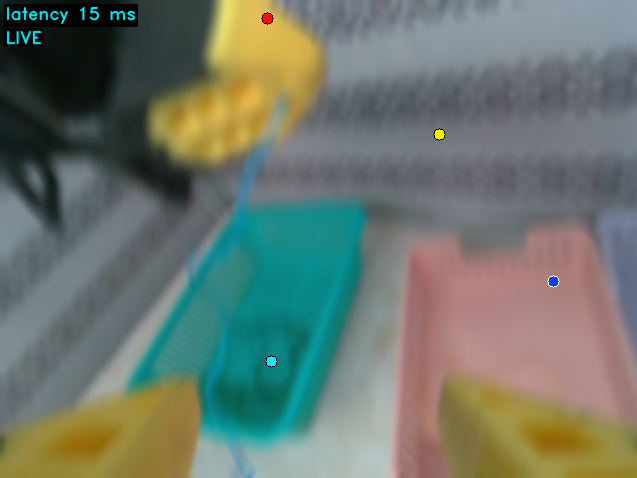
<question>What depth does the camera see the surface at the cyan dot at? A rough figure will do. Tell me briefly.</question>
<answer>Its depth is about 60 cm.</answer>
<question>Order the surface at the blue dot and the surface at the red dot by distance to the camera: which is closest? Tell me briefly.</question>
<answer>The surface at the red dot is closest.</answer>
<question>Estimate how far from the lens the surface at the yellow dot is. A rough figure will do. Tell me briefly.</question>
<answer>I'd estimate 58 cm.</answer>
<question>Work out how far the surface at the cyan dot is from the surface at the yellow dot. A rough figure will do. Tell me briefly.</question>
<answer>About 41 cm apart.</answer>
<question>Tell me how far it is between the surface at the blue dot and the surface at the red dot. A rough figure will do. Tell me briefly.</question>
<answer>Best guess: 51 cm.</answer>
